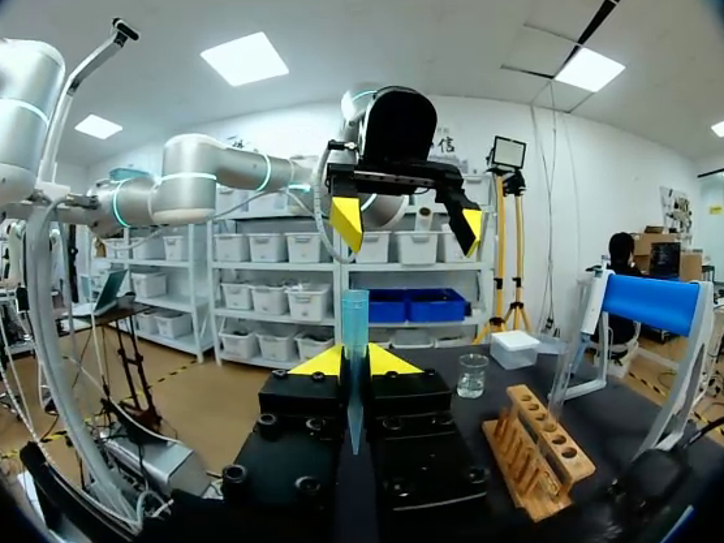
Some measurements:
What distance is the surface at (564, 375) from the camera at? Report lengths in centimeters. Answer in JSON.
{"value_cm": 24.3}
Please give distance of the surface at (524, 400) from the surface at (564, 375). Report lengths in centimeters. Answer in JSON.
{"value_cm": 13.8}
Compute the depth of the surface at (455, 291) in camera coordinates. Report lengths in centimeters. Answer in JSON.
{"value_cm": 244.3}
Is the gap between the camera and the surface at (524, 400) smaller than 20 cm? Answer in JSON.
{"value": false}
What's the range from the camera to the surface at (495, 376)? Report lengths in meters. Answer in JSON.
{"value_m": 0.593}
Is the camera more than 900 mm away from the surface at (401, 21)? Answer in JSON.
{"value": true}
